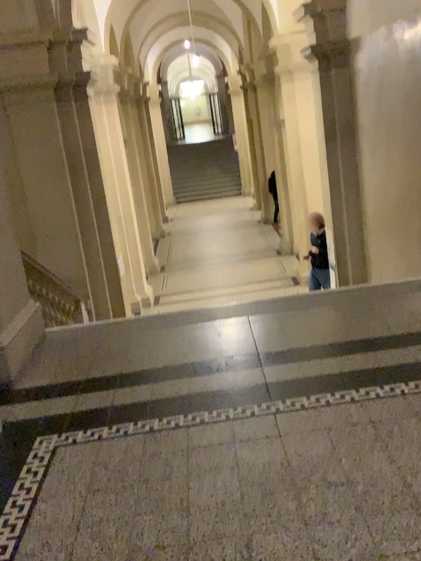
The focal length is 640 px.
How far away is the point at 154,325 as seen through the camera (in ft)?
14.0

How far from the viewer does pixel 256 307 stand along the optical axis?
4.27 metres

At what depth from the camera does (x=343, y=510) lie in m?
2.21

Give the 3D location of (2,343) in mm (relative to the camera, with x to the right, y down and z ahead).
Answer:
(-1209, 362, 3785)

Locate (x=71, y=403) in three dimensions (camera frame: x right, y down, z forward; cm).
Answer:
(-71, 63, 335)

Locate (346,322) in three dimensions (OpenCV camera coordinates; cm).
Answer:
(83, 26, 389)

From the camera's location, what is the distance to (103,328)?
4373 millimetres

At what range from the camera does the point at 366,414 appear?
2.79 m

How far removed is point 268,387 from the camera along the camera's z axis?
3.14 metres

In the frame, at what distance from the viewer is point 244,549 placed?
2.10 m

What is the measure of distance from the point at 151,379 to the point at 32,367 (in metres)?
0.81

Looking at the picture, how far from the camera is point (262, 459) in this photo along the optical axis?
258cm

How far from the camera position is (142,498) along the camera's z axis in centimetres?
244
